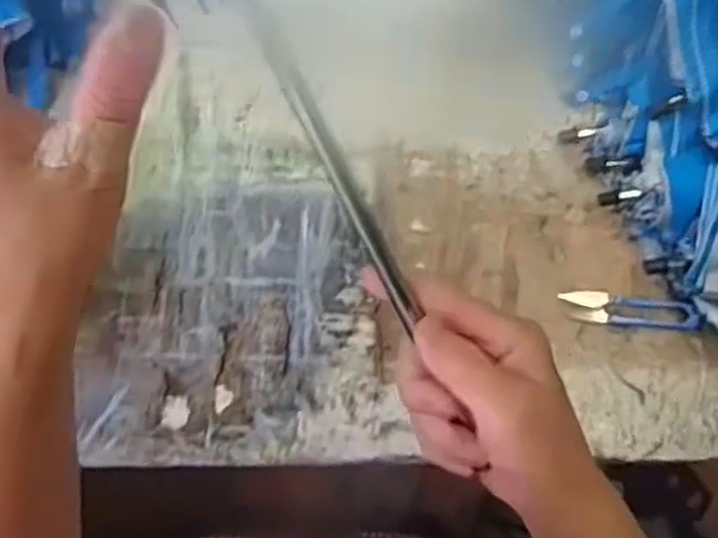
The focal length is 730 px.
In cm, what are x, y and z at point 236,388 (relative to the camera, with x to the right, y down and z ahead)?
(-10.3, 10.1, 62.1)

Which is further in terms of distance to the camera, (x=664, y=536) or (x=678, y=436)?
(x=664, y=536)

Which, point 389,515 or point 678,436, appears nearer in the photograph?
point 678,436

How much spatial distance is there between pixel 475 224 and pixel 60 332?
439 millimetres

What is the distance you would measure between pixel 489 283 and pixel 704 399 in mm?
206

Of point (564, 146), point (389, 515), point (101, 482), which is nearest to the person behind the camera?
point (564, 146)

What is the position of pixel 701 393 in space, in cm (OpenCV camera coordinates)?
(29.2, 10.6, 62.2)

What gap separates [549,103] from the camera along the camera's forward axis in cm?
67.3

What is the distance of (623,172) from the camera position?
643 millimetres

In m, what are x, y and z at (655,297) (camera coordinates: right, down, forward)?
(0.261, 0.025, 0.643)

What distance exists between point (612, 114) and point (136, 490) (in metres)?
0.78

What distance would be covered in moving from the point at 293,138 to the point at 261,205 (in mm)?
71

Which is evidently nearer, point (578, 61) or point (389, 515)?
point (578, 61)

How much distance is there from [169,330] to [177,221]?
97 millimetres

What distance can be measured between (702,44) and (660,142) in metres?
0.09

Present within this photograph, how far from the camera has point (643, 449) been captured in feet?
1.99

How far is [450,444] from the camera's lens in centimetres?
34.4

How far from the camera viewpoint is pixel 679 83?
617mm

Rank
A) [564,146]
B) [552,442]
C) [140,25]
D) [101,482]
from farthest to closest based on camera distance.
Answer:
[101,482]
[564,146]
[552,442]
[140,25]

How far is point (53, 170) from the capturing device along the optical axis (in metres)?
0.23

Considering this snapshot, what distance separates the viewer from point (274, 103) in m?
0.67

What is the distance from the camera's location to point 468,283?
64.5 centimetres

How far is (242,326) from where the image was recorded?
633 millimetres
